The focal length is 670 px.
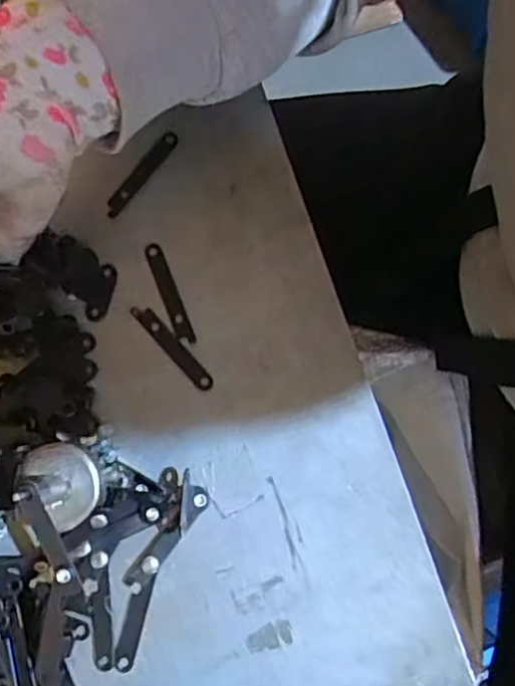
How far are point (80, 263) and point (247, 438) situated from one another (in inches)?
4.77

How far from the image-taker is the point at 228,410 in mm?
326

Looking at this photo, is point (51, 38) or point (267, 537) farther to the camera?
point (267, 537)

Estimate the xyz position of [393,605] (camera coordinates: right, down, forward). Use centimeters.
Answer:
(6.2, 11.9, 31.0)

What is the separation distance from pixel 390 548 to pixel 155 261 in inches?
6.99

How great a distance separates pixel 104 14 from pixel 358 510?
0.784ft

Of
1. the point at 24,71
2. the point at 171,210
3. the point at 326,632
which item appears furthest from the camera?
the point at 171,210

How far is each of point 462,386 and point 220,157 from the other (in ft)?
0.97

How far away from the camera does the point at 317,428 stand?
0.32m

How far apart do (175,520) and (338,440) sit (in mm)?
85

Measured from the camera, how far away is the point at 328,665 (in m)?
0.31

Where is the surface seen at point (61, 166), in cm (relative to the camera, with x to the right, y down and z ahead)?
(-8.1, -7.3, 27.4)

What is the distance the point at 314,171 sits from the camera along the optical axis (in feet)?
1.81

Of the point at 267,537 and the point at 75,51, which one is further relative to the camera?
the point at 267,537

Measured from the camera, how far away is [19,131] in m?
0.25

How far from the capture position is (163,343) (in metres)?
0.33

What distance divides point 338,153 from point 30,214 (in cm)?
32.9

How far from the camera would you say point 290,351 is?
32.7 centimetres

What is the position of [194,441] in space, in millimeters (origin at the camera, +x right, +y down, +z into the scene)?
(-30, 47, 324)

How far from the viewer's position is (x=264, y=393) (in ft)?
1.07

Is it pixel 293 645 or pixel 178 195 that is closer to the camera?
pixel 293 645

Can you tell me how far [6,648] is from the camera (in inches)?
12.12

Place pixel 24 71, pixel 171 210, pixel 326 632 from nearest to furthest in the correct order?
pixel 24 71 < pixel 326 632 < pixel 171 210
